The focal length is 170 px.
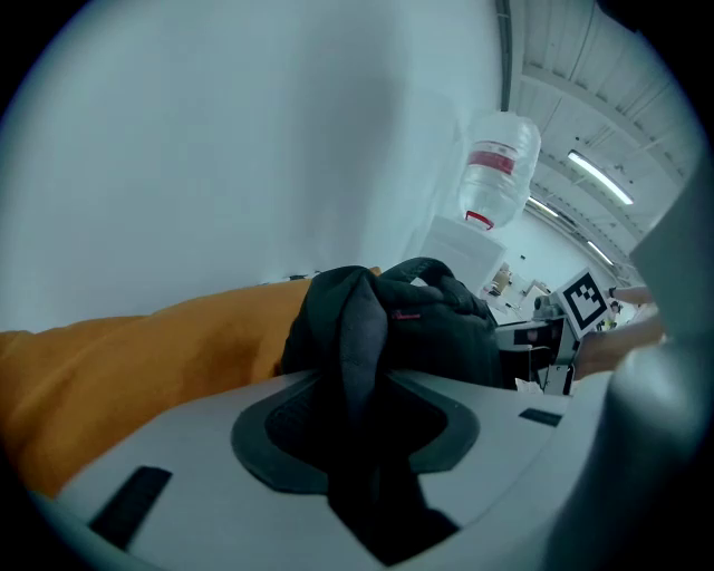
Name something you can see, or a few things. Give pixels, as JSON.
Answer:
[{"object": "dark shoulder strap", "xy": [363, 358]}]

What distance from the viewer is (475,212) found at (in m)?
0.471

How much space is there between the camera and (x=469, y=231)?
47.6 centimetres

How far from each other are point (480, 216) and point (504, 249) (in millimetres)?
139

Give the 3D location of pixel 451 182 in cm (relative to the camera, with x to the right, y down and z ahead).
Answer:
(37.2, -39.2, 53.0)

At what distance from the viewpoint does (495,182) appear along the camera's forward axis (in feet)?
1.273

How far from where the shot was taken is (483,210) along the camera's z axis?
454 mm

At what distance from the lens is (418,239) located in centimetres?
62.8

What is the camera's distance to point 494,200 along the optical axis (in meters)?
0.418

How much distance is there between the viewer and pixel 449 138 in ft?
1.385

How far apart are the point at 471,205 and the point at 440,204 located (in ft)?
0.430

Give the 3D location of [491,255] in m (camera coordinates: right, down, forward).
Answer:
(0.428, -0.091, 0.434)

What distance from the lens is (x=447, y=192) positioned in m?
0.548
